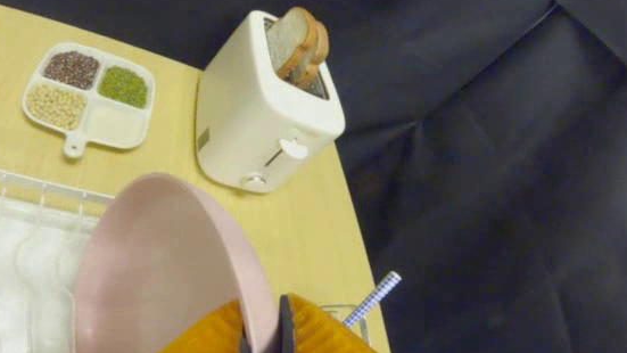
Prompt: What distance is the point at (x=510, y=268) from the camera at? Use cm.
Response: 71.3 cm.

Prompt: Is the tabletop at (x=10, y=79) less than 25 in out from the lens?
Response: Yes.

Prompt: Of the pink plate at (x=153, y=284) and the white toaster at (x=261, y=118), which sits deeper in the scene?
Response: The white toaster.

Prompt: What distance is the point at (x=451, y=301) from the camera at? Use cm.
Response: 79.4 cm.

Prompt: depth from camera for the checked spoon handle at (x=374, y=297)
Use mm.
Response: 336 mm.

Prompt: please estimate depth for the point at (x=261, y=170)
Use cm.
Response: 44.6 cm.

